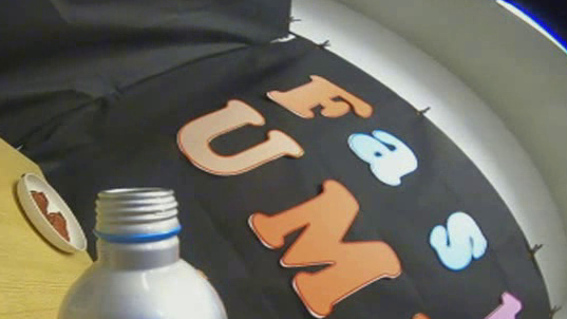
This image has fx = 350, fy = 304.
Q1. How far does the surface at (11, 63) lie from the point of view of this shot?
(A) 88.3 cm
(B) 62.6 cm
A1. (B)

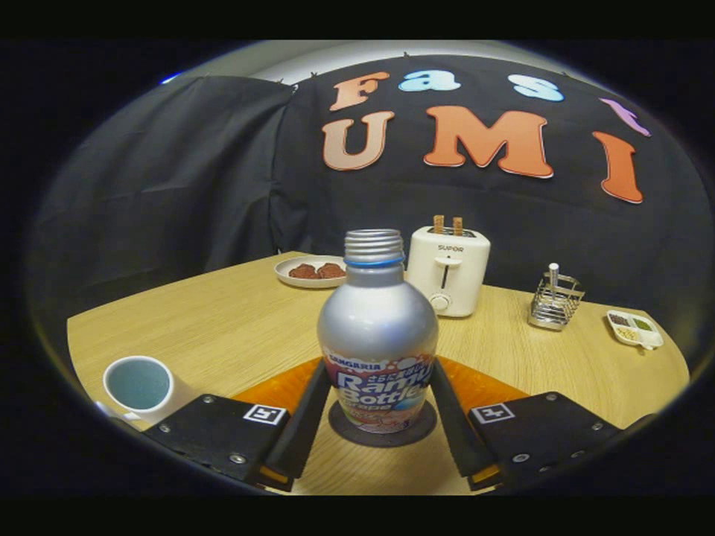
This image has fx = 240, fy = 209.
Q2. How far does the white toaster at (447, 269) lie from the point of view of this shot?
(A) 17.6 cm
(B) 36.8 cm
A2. (B)

